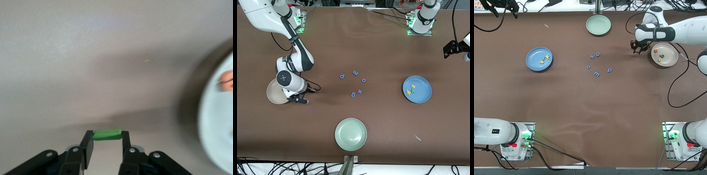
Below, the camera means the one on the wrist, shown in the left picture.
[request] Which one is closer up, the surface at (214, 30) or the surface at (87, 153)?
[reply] the surface at (87, 153)
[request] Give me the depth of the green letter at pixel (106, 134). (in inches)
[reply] 5.9 inches
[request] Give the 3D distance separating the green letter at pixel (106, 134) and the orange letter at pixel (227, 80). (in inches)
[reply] 6.0 inches
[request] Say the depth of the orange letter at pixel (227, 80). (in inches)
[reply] 6.4 inches
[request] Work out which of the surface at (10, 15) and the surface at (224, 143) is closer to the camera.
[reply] the surface at (10, 15)
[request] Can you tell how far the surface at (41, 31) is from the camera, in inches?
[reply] 6.5 inches
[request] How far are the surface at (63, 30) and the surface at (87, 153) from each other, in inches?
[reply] 5.4 inches
